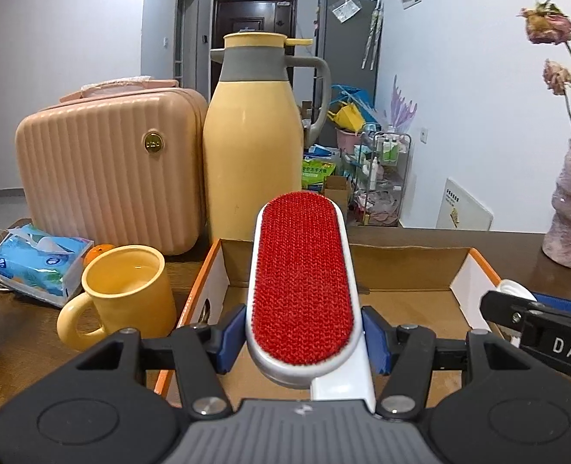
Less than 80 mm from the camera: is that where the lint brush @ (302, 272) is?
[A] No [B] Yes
[A] No
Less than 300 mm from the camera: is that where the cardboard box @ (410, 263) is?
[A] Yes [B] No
[B] No
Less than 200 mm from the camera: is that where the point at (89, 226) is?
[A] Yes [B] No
[B] No
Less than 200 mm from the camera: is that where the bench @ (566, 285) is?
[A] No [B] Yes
[A] No
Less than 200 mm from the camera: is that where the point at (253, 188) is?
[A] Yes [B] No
[B] No
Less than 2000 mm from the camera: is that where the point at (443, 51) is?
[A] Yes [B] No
[A] Yes
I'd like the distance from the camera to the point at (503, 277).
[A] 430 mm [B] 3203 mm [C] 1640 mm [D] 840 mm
[A] 430 mm
